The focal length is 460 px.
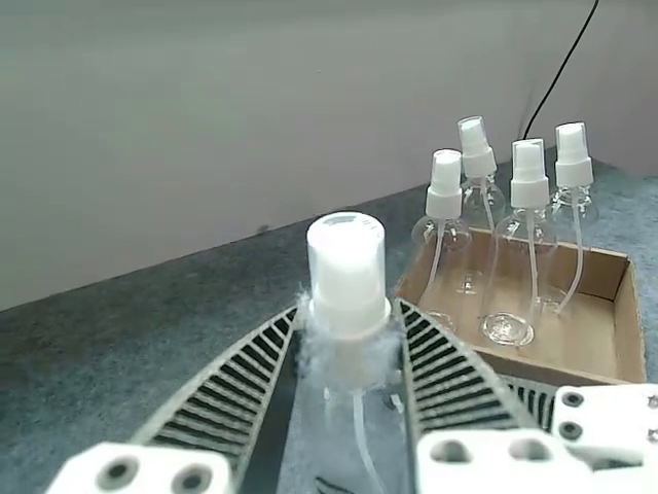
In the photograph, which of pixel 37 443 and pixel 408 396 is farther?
pixel 37 443

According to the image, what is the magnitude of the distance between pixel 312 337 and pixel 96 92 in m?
0.34

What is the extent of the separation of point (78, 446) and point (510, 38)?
63.4 centimetres

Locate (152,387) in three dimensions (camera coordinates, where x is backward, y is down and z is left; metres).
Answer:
(-0.328, 0.099, 0.124)

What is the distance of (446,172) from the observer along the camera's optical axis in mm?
317

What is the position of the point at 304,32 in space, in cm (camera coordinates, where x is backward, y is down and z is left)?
(-44.6, -20.5, 2.3)

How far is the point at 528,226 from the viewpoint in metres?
0.34

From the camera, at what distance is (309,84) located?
1.553ft

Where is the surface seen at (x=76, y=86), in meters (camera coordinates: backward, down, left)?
(-0.364, -0.125, 0.197)

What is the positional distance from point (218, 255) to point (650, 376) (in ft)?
1.25

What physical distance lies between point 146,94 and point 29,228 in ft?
0.49

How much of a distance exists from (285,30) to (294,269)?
0.23 meters

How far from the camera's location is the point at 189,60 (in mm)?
401

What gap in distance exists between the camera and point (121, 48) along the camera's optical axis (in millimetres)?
370

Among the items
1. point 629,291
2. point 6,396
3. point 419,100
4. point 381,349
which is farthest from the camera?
point 419,100

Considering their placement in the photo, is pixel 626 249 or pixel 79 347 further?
pixel 626 249

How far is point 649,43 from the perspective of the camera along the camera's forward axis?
30.49 inches

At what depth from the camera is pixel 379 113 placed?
21.15 inches

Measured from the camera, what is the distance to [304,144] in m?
0.50

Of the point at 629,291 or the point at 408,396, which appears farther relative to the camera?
the point at 629,291

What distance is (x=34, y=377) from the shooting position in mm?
340

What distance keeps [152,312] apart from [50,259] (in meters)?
0.10

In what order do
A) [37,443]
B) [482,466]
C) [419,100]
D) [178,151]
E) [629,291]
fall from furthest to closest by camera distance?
[419,100], [178,151], [629,291], [37,443], [482,466]
